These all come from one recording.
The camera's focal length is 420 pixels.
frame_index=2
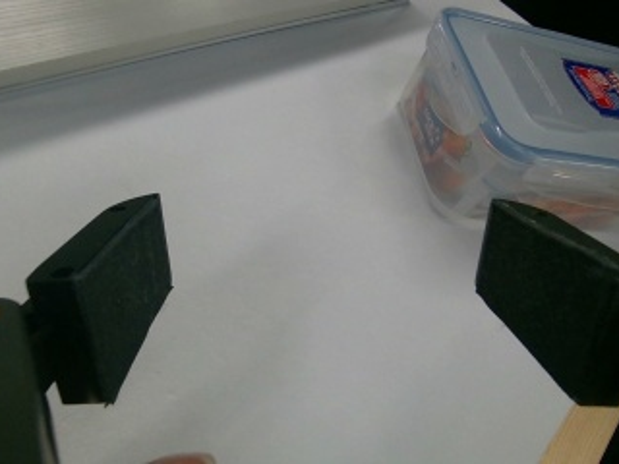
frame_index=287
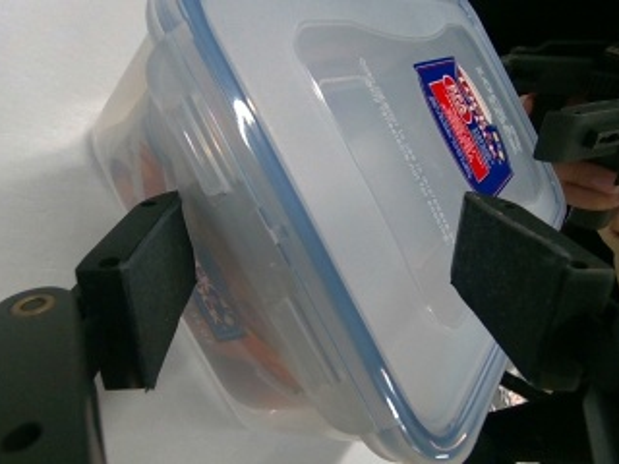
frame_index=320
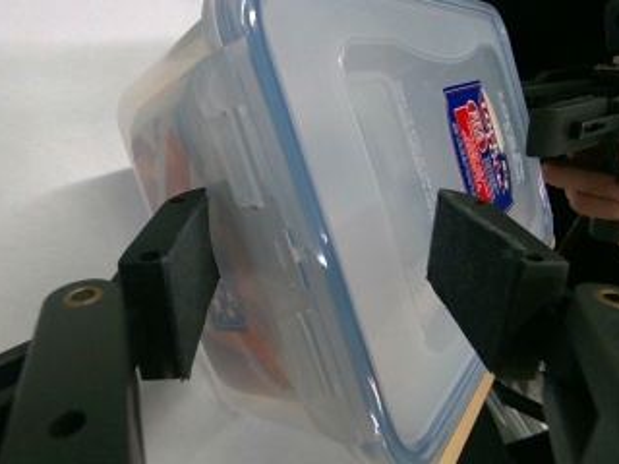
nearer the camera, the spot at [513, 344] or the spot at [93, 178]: the spot at [513, 344]
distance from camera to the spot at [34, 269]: 0.120 m
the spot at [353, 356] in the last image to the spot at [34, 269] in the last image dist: 0.097 m
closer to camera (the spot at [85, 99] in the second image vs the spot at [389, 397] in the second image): the spot at [389, 397] in the second image
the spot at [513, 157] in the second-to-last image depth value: 0.182 m
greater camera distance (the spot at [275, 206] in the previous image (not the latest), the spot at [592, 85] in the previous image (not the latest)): the spot at [592, 85] in the previous image (not the latest)
